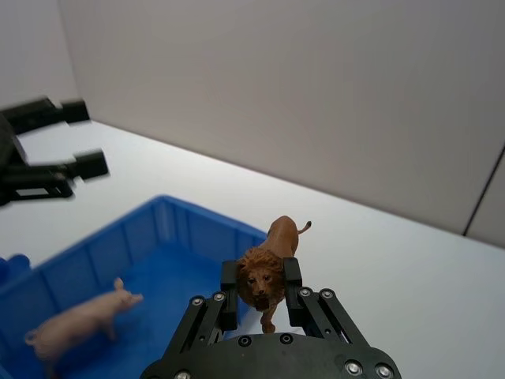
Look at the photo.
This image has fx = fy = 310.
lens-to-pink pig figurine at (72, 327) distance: 26.4 centimeters
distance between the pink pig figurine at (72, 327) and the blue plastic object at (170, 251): 16.1 centimeters
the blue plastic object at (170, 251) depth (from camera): 41.4 centimeters
